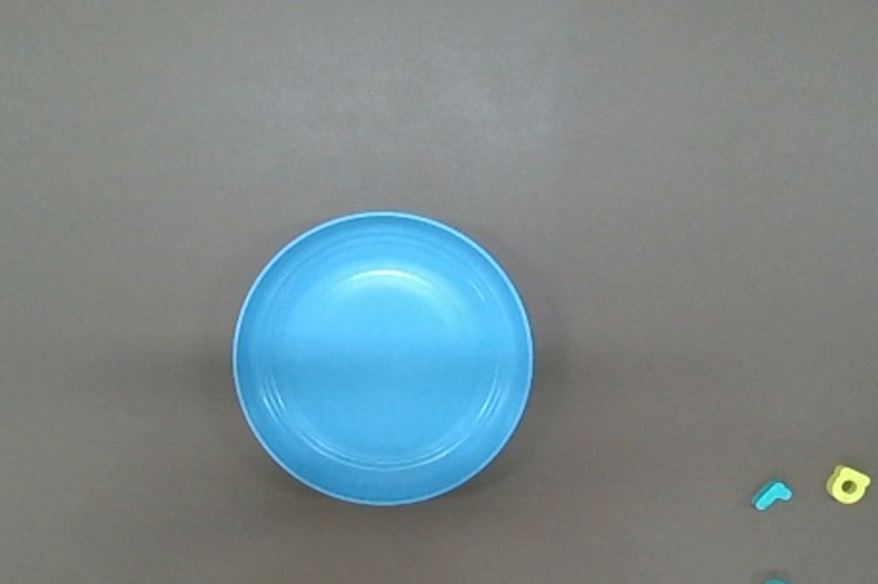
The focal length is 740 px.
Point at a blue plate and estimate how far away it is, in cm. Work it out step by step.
Position in the image: (384, 334)
Opposite edges: (233, 358), (531, 358)
Apparent span = 531 − 233 = 298 px
Real span ≈ 19.6 cm
Distance = focal length × real span / apparent span = 740 × 19.6 / 298 = 48.7 cm
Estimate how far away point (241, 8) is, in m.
0.470
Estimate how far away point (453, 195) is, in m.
0.494
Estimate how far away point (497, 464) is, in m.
0.528
